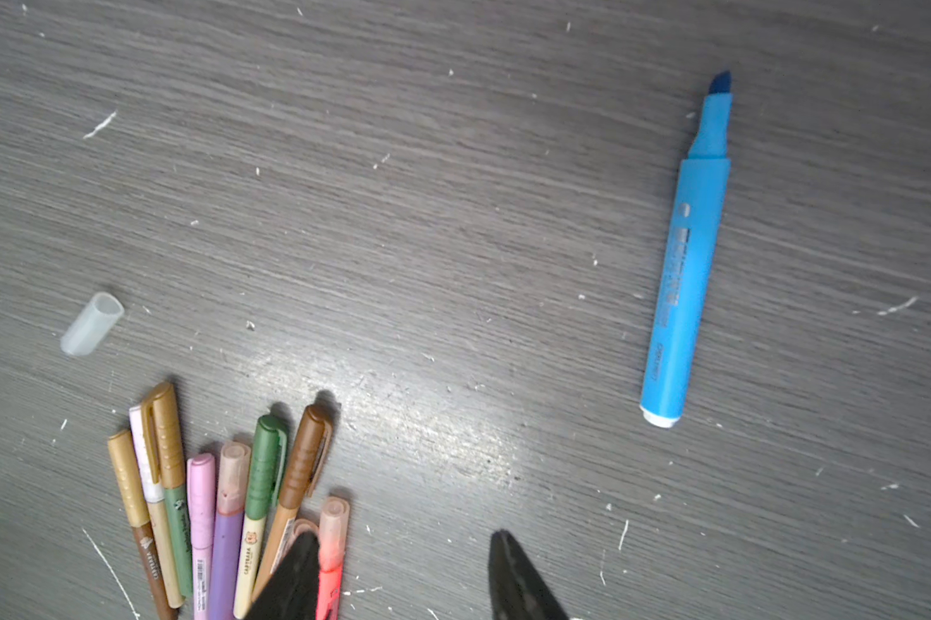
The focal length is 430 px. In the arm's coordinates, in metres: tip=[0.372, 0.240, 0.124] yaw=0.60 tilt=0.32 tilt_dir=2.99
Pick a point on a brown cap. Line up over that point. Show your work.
Brown cap: pixel (119, 441)
Spot straight below the gripper: (473, 363)
Gap right in the picture ≈ -0.202 m
Gap up in the picture ≈ -0.060 m
Picture right, in the arm's axes = (cos(yaw), sin(yaw)) = (cos(0.60), sin(0.60)) = (0.825, 0.565)
Picture up, in the arm's axes = (-sin(yaw), cos(yaw)) = (-0.565, 0.825)
Move = gap right × picture right + gap up × picture up = -0.202 × (0.825, 0.565) + (-0.060) × (-0.565, 0.825) = (-0.133, -0.164) m
New position = tip + move = (0.372, 0.240) + (-0.133, -0.164) = (0.239, 0.076) m
Length of the move = √((-0.133)² + (-0.164)²) = 0.211 m
Lined up before the move (within 0.02 m)? 0.211 ≥ 0.02, so no
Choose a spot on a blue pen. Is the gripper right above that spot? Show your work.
Blue pen: pixel (706, 167)
Spot straight below the gripper: (473, 363)
Gap right in the picture ≈ 0.080 m
Gap up in the picture ≈ 0.082 m
Picture right, in the arm's axes = (cos(yaw), sin(yaw)) = (cos(0.60), sin(0.60)) = (0.825, 0.565)
Picture up, in the arm's axes = (-sin(yaw), cos(yaw)) = (-0.565, 0.825)
Move = gap right × picture right + gap up × picture up = 0.080 × (0.825, 0.565) + 0.082 × (-0.565, 0.825) = (0.020, 0.113) m
New position = tip + move = (0.372, 0.240) + (0.020, 0.113) = (0.392, 0.353) m
Length of the move = √(0.020² + 0.113²) = 0.115 m
Lined up (within 0.02 m)? 0.115 ≥ 0.02, so no
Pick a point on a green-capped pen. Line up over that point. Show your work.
Green-capped pen: pixel (271, 430)
Spot straight below the gripper: (473, 363)
Gap right in the picture ≈ -0.103 m
Gap up in the picture ≈ -0.040 m
Picture right, in the arm's axes = (cos(yaw), sin(yaw)) = (cos(0.60), sin(0.60)) = (0.825, 0.565)
Picture up, in the arm's axes = (-sin(yaw), cos(yaw)) = (-0.565, 0.825)
Move = gap right × picture right + gap up × picture up = -0.103 × (0.825, 0.565) + (-0.040) × (-0.565, 0.825) = (-0.062, -0.091) m
New position = tip + move = (0.372, 0.240) + (-0.062, -0.091) = (0.310, 0.149) m
Length of the move = √((-0.062)² + (-0.091)²) = 0.110 m
Lined up before the move (within 0.02 m)? 0.110 ≥ 0.02, so no
